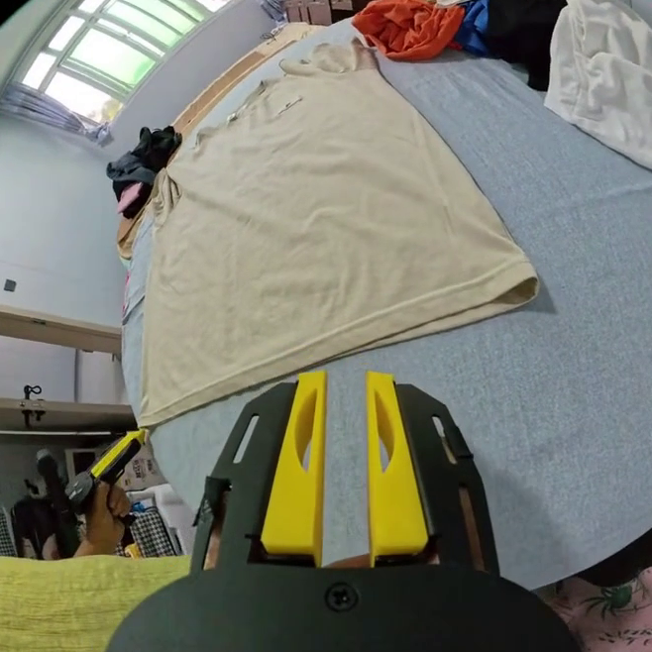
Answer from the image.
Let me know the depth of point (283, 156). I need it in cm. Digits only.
50.7

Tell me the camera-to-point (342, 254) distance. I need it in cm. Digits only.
35.6

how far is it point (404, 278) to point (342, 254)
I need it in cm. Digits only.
9.4

